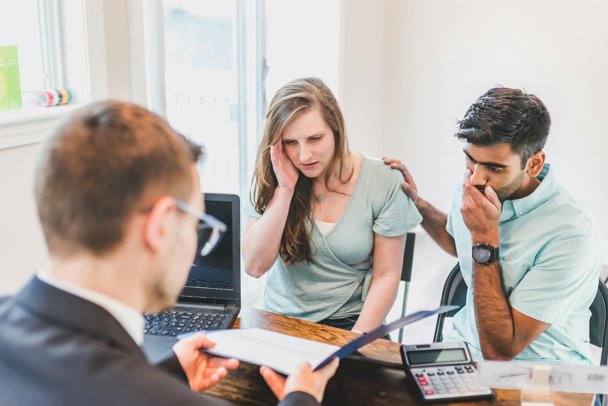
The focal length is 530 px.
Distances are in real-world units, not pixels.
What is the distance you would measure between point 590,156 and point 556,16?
856mm

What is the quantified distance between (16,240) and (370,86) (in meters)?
2.71

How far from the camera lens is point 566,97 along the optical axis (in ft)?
10.6

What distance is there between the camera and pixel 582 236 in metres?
1.30

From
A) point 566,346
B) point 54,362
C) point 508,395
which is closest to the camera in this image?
point 54,362

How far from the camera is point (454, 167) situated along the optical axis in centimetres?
370

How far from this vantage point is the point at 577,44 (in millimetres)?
3145

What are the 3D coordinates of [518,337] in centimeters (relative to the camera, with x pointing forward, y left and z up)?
(133, -53, -33)

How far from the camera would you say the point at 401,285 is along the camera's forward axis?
3.26 meters

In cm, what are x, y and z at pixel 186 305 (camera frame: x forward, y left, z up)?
(129, 28, -25)

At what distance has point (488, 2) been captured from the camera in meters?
3.37

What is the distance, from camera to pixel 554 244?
1314 millimetres

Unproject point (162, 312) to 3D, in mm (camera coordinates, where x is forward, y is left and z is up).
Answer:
(1271, 337, -260)

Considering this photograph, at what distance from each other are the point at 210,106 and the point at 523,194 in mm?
1665

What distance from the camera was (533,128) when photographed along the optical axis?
1366mm

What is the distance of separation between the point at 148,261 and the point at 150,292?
0.05m

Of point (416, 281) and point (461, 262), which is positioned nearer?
point (461, 262)

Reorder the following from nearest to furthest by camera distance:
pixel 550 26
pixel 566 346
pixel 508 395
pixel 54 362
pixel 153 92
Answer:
pixel 54 362
pixel 508 395
pixel 566 346
pixel 153 92
pixel 550 26

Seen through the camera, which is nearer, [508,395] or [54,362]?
[54,362]

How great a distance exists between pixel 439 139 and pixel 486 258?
8.02 ft

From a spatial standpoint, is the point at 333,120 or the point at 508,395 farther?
the point at 333,120

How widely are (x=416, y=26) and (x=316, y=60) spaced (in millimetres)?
874

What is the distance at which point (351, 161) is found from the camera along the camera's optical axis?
1.63 meters
